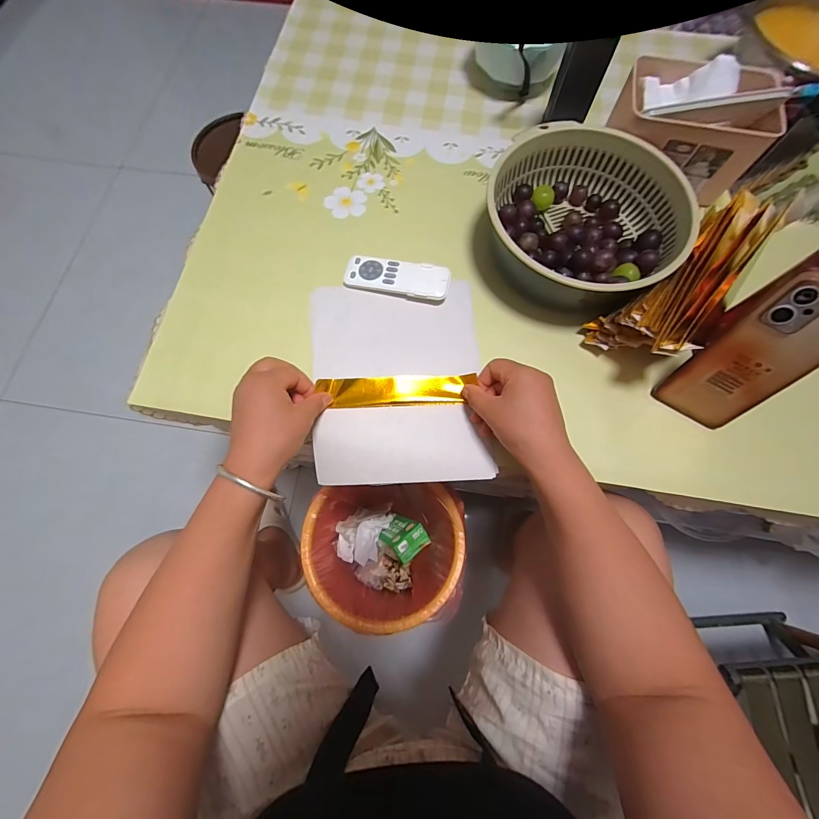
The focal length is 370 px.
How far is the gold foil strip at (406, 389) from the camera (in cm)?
40.9
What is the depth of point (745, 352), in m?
0.33
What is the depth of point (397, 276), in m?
0.45
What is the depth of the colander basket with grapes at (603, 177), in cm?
43.9
